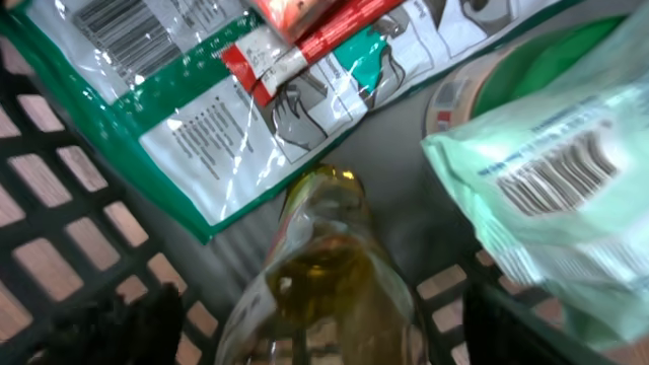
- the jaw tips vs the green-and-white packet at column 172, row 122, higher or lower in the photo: Lower
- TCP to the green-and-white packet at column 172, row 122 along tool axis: 9.1cm
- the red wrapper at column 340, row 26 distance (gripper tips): 12.1cm
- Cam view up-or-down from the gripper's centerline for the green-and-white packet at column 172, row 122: Up
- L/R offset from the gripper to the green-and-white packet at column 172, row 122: Left 7.6cm
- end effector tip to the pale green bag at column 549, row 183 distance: 6.5cm
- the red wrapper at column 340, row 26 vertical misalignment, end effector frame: Up 7.0cm
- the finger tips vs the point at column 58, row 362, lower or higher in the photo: Higher
